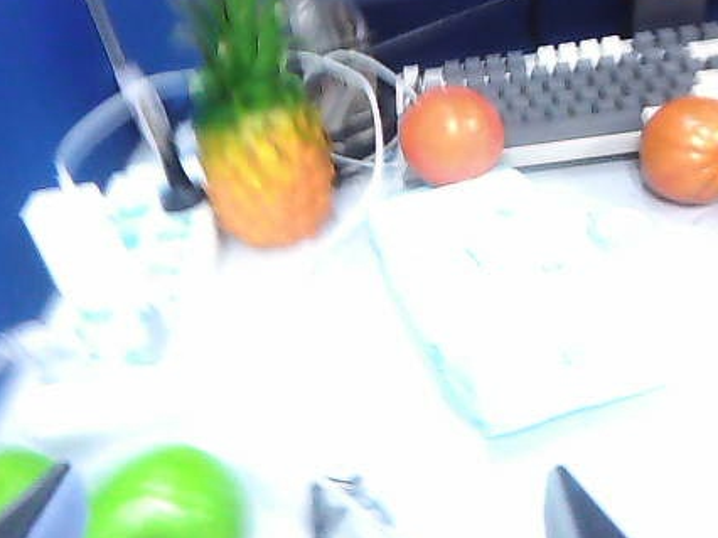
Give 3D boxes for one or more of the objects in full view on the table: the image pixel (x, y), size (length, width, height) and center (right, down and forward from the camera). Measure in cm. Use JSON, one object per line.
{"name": "white tissue pack", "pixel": [530, 304], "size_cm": [20.0, 19.0, 4.2], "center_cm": [12.5, 0.4, 48.8]}

